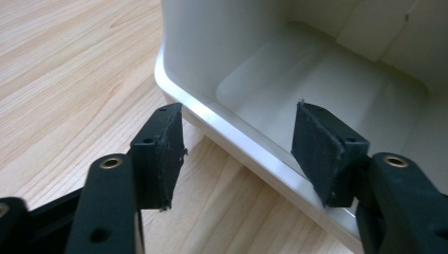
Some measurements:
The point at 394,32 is 3 cm above the work surface.
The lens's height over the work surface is 14 cm.
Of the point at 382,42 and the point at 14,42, the point at 382,42 is higher.
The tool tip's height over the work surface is 5 cm.
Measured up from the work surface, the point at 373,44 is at 2 cm.
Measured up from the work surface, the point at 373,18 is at 4 cm.
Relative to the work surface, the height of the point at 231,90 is 0 cm.
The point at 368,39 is 2 cm above the work surface.
